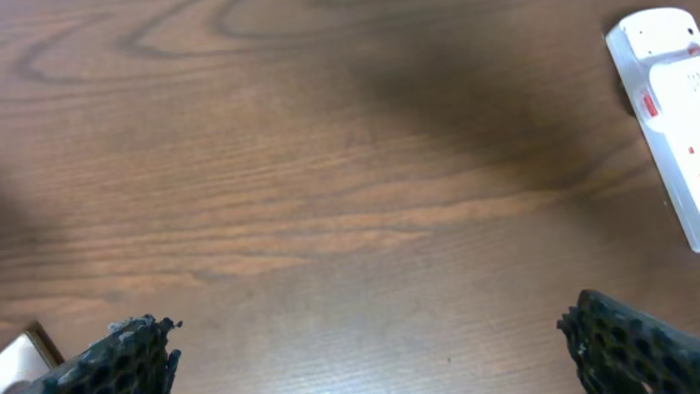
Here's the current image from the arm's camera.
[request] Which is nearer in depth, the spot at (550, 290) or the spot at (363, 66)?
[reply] the spot at (550, 290)
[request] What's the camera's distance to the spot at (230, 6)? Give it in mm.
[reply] 402 mm
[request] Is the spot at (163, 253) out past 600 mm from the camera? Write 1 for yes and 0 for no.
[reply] 0
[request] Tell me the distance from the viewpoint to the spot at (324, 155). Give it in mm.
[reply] 365 mm
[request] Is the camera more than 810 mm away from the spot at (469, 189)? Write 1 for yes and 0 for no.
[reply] 0
